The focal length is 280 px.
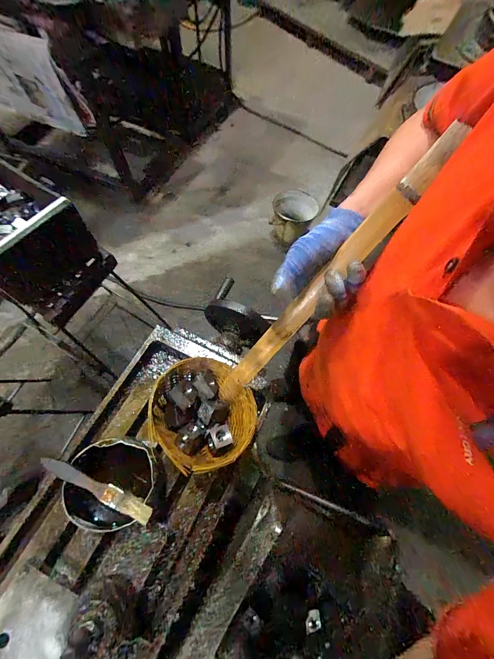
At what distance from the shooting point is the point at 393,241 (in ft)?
0.949

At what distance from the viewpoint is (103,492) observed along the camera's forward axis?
336 millimetres

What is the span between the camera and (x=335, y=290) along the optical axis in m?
0.299

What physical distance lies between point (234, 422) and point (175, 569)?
0.636 ft

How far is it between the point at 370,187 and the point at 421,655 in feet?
1.441

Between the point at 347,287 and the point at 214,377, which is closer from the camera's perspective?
the point at 347,287

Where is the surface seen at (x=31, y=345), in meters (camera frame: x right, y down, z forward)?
(-1.023, 0.076, 1.331)

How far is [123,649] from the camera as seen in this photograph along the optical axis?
315 mm

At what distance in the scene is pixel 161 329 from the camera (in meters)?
0.479

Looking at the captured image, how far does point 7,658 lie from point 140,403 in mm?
293

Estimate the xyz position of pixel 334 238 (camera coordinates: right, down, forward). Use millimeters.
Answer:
(94, -99, 303)

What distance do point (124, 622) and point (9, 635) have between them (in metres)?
0.126

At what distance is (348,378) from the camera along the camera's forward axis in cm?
34.3

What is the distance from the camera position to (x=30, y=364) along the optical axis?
1.310 metres

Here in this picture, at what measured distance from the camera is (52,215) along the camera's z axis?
0.627 metres

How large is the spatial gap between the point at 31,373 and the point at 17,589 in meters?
1.225

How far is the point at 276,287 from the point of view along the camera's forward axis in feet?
0.984

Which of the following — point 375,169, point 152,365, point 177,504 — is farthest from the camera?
point 152,365

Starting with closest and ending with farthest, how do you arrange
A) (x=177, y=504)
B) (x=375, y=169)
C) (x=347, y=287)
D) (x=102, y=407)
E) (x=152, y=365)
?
1. (x=347, y=287)
2. (x=375, y=169)
3. (x=177, y=504)
4. (x=102, y=407)
5. (x=152, y=365)

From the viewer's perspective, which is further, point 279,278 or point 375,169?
point 375,169

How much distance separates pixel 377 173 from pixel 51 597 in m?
0.637

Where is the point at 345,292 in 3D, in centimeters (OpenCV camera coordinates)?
(10.6, -4.0, 30.2)
